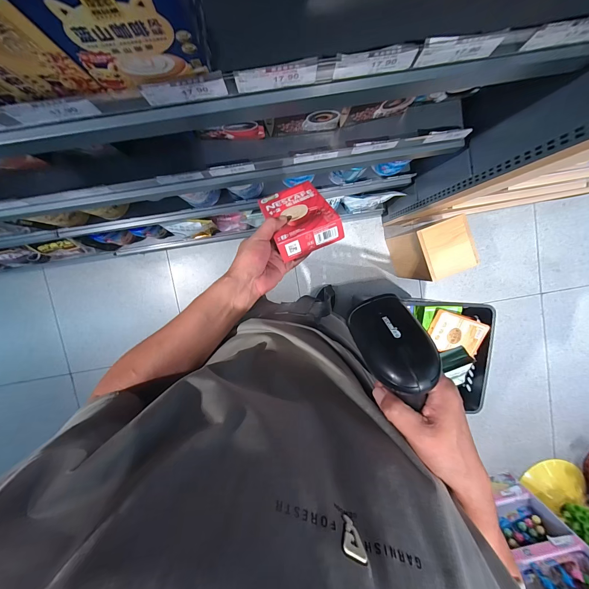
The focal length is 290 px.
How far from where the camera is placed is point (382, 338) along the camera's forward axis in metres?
0.276

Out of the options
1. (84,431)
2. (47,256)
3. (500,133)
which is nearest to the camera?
(84,431)

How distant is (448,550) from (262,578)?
139mm

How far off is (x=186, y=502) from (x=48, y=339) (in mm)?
1640

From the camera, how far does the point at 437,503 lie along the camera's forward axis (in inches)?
9.02

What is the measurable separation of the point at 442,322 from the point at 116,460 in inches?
37.64

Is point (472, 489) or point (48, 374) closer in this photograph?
point (472, 489)

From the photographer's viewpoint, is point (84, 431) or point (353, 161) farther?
point (353, 161)

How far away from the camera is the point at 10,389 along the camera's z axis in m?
1.332

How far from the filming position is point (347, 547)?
0.174m

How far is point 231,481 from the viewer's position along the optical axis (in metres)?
0.187

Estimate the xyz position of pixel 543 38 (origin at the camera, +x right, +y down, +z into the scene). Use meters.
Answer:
(0.299, -0.308, 0.349)

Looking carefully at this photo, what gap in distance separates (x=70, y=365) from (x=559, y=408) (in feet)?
8.033

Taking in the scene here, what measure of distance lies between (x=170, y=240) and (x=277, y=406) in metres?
1.143

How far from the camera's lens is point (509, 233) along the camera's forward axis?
136.1 cm

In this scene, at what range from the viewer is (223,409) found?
24.1 cm

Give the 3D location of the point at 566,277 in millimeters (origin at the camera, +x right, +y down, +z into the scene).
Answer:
(1310, -83, 1396)

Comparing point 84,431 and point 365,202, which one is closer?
point 84,431

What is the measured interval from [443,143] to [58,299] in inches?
64.88

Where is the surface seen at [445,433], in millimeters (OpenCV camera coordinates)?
(137, 126, 263)

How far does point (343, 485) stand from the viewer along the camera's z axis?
218mm

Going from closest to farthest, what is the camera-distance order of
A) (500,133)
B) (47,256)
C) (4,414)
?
1. (500,133)
2. (47,256)
3. (4,414)

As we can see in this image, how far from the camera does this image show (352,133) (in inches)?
25.96
